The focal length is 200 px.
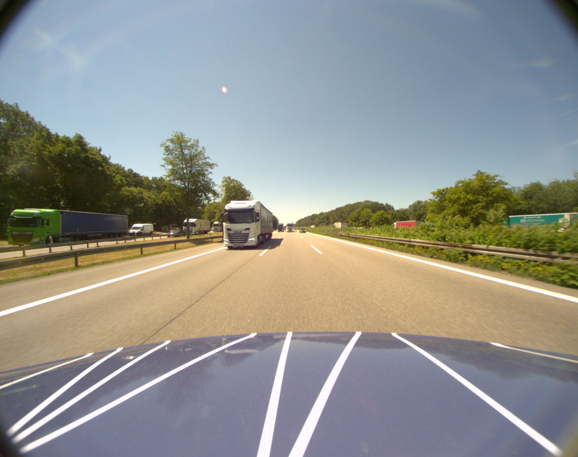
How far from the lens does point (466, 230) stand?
9.43m

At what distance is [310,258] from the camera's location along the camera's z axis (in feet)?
35.7

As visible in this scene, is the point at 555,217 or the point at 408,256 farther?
the point at 555,217

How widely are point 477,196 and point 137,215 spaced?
67347 millimetres

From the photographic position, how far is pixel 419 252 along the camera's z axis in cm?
1040

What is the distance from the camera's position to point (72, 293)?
572 centimetres

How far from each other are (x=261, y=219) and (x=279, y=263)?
370 inches

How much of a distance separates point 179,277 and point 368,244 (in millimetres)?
14315

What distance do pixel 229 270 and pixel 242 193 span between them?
40.7m

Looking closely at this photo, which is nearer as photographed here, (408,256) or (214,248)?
(408,256)

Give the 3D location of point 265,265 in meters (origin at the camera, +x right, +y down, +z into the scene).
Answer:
(-1.11, 1.55, 9.06)

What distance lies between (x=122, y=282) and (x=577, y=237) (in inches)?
527

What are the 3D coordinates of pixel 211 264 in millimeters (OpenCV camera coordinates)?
(-3823, 1615, 9861)

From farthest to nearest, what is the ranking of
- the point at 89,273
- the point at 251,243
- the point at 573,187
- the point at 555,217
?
1. the point at 573,187
2. the point at 555,217
3. the point at 251,243
4. the point at 89,273

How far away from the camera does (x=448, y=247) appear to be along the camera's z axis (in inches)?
343

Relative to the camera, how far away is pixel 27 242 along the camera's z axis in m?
20.3

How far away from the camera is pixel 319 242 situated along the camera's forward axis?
21.6 m

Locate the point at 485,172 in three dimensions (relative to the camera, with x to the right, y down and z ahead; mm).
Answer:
(33806, -10017, 35200)

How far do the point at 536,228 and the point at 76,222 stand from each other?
1537 inches

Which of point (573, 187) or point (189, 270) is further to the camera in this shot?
point (573, 187)

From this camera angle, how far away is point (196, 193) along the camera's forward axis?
2726 centimetres

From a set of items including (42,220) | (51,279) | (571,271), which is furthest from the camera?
(42,220)

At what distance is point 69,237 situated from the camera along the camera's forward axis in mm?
24151
